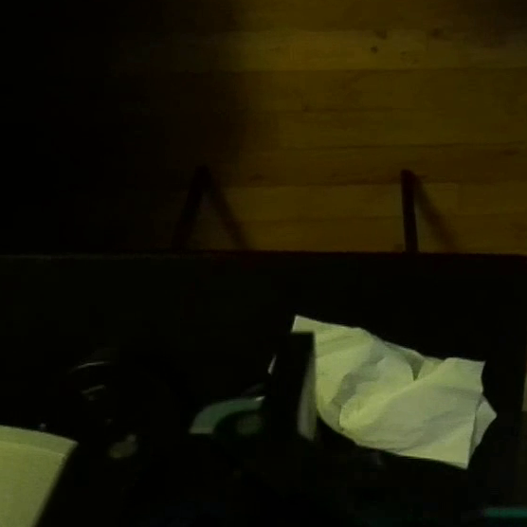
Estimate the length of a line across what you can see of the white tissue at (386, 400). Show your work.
Real size ≈ 9.5 cm
Endpoints: (373, 447), (401, 347)
Size in pixels = √((401 - 373)² + (447 - 347)²) = 104 px
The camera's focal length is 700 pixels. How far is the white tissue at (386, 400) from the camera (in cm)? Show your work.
Depth = focal length × real size / size in pixels = 700 × 9.5 / 104 = 63.9 cm
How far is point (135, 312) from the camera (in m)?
0.591
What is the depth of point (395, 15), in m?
1.197
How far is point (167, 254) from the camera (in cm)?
57.9
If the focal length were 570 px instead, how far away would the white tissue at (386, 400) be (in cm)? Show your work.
Depth = focal length × real size / size in pixels = 570 × 9.5 / 104 = 52.1 cm
